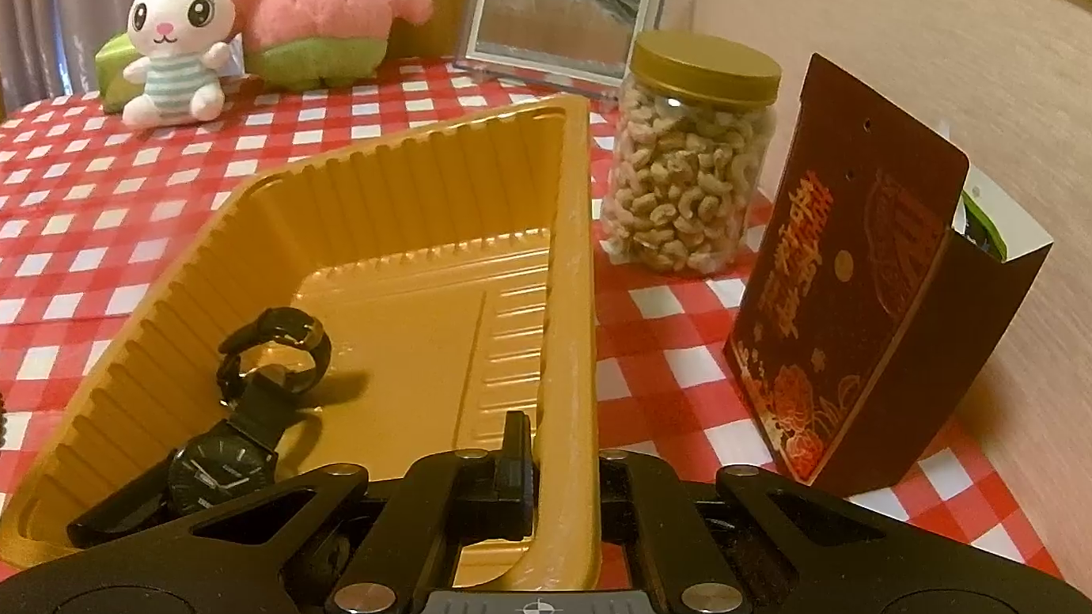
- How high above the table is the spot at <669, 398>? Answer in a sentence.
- Relative to the table, the height of the spot at <669, 398> is 0.0 inches.
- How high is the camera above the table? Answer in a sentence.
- The lens's height over the table is 8.5 inches.
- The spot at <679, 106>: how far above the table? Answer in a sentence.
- Relative to the table, the height of the spot at <679, 106> is 4.1 inches.
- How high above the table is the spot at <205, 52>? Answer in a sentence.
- Relative to the table, the height of the spot at <205, 52> is 2.9 inches.
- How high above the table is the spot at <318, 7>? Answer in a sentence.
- Relative to the table, the height of the spot at <318, 7> is 3.9 inches.
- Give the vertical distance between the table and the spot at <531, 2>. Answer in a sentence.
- The spot at <531, 2> is 3.6 inches above the table.
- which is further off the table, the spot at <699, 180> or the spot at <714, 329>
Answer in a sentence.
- Of the spot at <699, 180> and the spot at <714, 329>, the spot at <699, 180> is higher.
